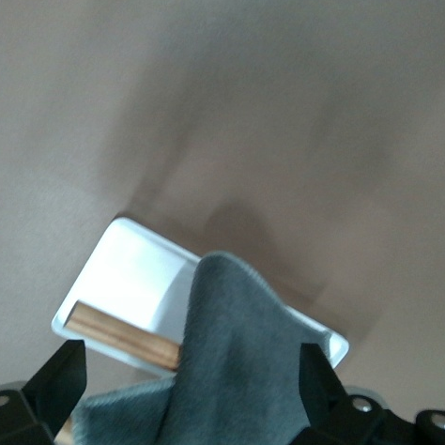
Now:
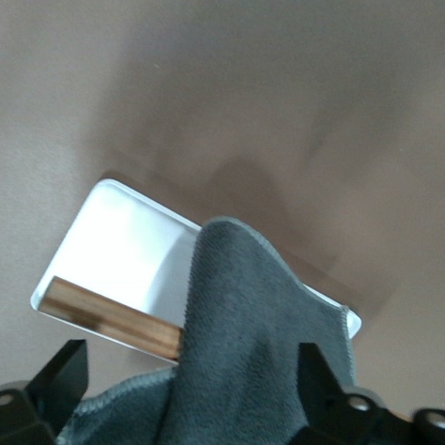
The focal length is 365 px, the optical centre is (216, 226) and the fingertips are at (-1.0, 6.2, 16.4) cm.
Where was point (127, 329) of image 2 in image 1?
[135, 345]
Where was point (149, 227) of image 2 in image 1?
[155, 260]
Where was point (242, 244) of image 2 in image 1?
[234, 274]
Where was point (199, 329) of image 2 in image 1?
[194, 344]
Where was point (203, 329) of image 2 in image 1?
[197, 344]
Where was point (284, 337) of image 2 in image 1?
[270, 354]
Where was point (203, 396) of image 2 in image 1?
[197, 400]
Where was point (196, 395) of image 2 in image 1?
[191, 398]
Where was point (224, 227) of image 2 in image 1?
[219, 260]
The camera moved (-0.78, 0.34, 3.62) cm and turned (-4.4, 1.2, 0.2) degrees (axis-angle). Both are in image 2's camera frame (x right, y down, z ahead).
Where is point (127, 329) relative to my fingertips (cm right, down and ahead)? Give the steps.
In image 1: (135, 345)
Lens distortion: small
With the camera's turn undone = (135, 345) rotated by (4.4, -1.2, -0.2) degrees = (129, 315)
Parallax in y = 315 − 329 = -14 px
Pixels from centre = 315 − 226 = 89 px
Depth = (focal length × move down − pixels from centre × move ahead) ÷ parallax = (365 × 0.34 − 89 × 3.62) ÷ (-14) = (124.1 − 322.18) ÷ (-14) = -198.08 ÷ (-14) = 14.1 cm
Right of the camera = (x − centre x) × depth ÷ focal length = (127 − 216) × 14.1 ÷ 365 = -3.4 cm
Down from the camera = (y − centre y) × depth ÷ focal length = (329 − 226) × 14.1 ÷ 365 = 4.0 cm
From the fingertips = (right, down, depth) − fingertips = (-3.4, 4.0, 14.1) − (-1.0, 6.2, 16.4) = (-2.4, -2.2, -2.3) cm
Between the fingers? no
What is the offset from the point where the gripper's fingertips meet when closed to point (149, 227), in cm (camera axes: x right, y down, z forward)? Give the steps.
In image 1: (155, 260)
Lens distortion: small
With the camera's turn undone = (155, 260) rotated by (4.4, -1.2, -0.2) degrees = (147, 232)
Parallax in y = 232 − 227 = 5 px, too small to triangulate
Depth ≈ 23.9 cm
Right of the camera = (x − centre x) × depth ÷ focal length = (149 − 216) × 23.9 ÷ 365 = -4.4 cm
Down from the camera = (y − centre y) × depth ÷ focal length = (227 − 226) × 23.9 ÷ 365 = 0.1 cm
From the fingertips = (right, down, depth) − fingertips = (-4.4, 0.1, 23.9) − (-1.0, 6.2, 16.4) = (-3.4, -6.1, 7.5) cm
Between the fingers? no
